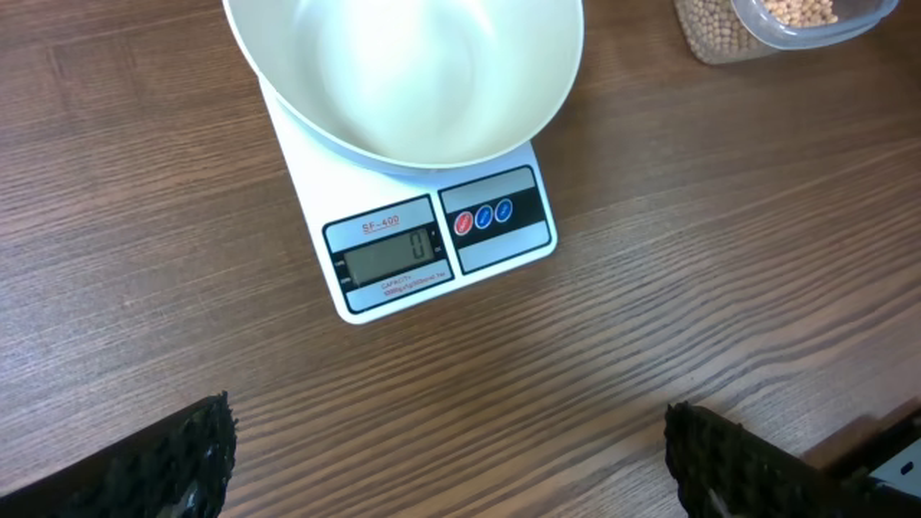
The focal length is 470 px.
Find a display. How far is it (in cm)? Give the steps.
Pixel: (389, 256)
Edges: (348, 270), (430, 242)
Span in pixels = sqrt((430 - 348)^2 + (270 - 242)^2) = 87 px
Actual span ≈ 5.2 cm
Depth = focal length * actual span / span in pixels = 470 * 5.2 / 87 = 28.1 cm
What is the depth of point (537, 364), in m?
0.319
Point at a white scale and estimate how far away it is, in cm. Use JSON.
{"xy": [418, 235], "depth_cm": 28.7}
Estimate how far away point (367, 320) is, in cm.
27.8
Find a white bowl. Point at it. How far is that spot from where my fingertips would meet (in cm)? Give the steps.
Where the fingertips would meet: pixel (457, 425), depth ≈ 9.5 cm
White bowl: pixel (426, 81), depth ≈ 27.9 cm
Ahead = object depth - fingertip depth = 27.9 - 9.5 = 18.4 cm
Right of the fingertips ≈ -2.0 cm
Down from the fingertips ≈ -14.1 cm
Total distance = sqrt(ahead^2 + right^2 + down^2) = sqrt(18.4^2 + (-2.0)^2 + (-14.1)^2) = 23.3 cm
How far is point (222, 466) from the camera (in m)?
0.091
